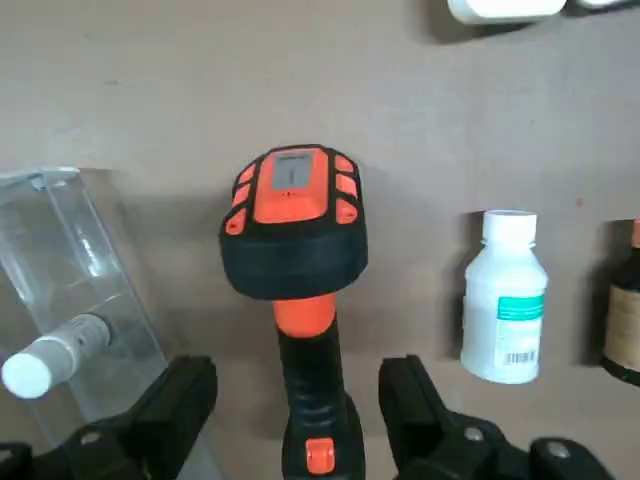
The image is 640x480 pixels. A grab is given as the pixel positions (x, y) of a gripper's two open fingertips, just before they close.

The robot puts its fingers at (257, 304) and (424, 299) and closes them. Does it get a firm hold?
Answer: No

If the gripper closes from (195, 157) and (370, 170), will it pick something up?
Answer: No

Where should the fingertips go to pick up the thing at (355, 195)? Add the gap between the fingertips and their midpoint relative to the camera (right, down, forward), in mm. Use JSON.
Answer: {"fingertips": [[208, 238], [380, 220]], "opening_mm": 83, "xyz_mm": [-14, -7, 185]}

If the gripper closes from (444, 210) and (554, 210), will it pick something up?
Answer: No

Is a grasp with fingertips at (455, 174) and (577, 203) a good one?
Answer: No

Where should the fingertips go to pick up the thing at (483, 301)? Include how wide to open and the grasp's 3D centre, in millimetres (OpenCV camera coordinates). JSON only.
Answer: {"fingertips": [[425, 302], [557, 299]], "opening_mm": 84, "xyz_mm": [108, 37, 247]}

